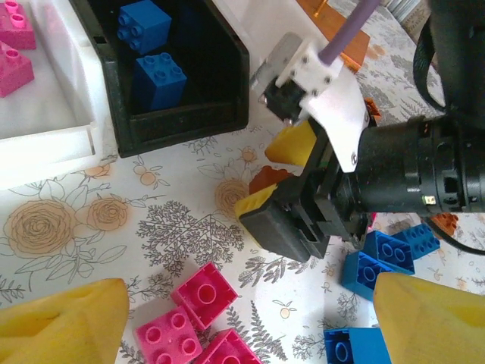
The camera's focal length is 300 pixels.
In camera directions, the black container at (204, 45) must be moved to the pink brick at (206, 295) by 1.2 cm to the right, 20.6 cm down and 7.9 cm back.
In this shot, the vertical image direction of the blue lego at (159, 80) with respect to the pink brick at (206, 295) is up.
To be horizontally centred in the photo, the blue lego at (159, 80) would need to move right.
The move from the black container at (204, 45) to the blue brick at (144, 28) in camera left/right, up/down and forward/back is 5.7 cm to the left, 1.6 cm up and 0.2 cm back.
